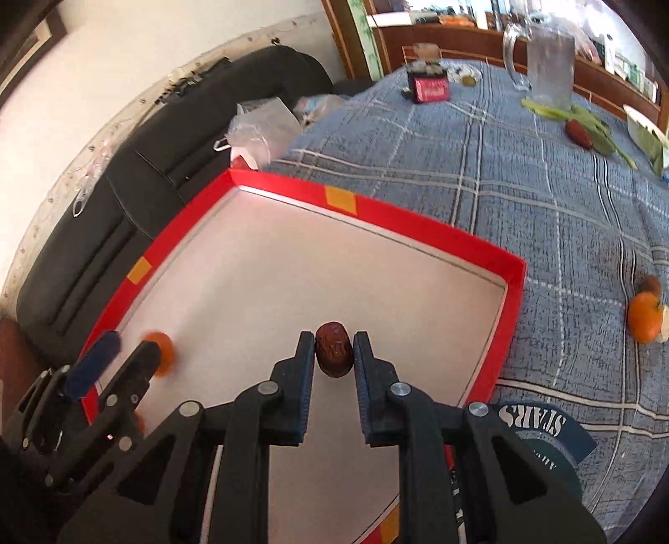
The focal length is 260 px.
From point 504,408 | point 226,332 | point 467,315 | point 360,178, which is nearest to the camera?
point 504,408

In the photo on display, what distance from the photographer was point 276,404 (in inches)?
2.86

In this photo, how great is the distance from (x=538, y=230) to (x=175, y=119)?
3.316 ft

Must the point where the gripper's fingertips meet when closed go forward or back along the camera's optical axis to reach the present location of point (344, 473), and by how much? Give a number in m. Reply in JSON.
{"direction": "back", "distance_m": 0.034}

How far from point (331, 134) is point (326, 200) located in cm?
12.8

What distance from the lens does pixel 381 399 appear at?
0.07 meters

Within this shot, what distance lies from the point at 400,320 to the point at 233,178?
0.653 feet

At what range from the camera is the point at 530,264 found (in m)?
0.13

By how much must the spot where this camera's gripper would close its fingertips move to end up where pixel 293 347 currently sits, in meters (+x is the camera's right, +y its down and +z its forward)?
(-0.022, 0.002, 0.008)

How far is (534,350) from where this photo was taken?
0.10 meters

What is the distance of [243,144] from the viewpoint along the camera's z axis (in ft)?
1.87

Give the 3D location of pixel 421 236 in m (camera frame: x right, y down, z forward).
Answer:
(0.052, -0.023, 0.143)

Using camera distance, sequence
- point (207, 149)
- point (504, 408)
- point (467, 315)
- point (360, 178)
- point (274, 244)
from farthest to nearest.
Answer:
point (207, 149) → point (360, 178) → point (274, 244) → point (467, 315) → point (504, 408)

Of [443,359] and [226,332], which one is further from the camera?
[226,332]

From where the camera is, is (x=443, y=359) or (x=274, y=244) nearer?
(x=443, y=359)

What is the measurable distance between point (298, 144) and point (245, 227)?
0.413 feet

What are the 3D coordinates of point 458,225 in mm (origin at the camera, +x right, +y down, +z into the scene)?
(87, -35, 158)

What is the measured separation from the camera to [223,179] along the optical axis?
21.8 cm

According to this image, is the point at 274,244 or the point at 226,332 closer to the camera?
the point at 226,332

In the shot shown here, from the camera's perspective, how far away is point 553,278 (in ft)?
0.38

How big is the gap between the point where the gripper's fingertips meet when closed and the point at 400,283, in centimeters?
5.1

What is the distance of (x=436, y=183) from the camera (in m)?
0.18

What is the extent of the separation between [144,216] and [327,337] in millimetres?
880

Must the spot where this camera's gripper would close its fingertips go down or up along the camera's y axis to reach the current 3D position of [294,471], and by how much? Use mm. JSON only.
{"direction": "down", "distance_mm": 60}

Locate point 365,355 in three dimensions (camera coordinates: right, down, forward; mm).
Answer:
(13, 31, 97)

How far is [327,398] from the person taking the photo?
4.63 inches

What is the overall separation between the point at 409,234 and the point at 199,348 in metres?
0.15
